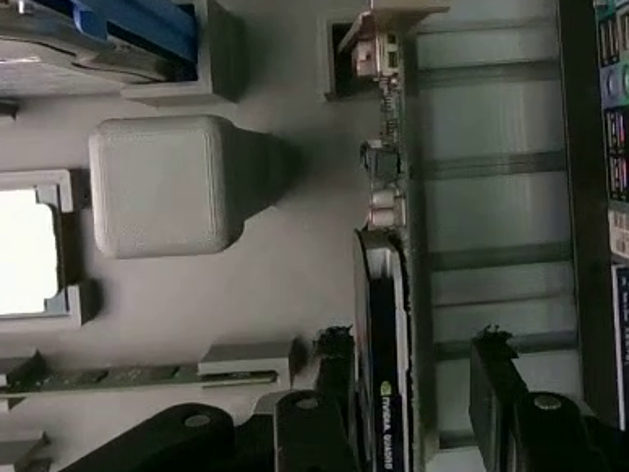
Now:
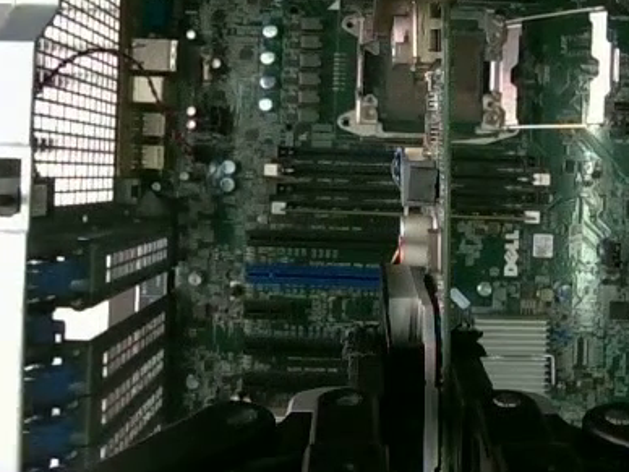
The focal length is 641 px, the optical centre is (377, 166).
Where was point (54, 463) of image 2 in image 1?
out of view
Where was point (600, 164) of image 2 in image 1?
out of view
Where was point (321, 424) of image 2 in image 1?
on the gripper
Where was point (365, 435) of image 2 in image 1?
on the gripper
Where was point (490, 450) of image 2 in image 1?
on the gripper
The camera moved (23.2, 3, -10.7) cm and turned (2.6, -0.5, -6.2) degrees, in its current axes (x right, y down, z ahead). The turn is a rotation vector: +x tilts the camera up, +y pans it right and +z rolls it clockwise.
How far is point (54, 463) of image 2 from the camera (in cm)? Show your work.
In image 1: out of view, so can't triangulate
Estimated depth: about 25.1 cm
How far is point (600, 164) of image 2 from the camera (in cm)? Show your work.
In image 1: out of view, so can't triangulate
Estimated depth: about 36.7 cm
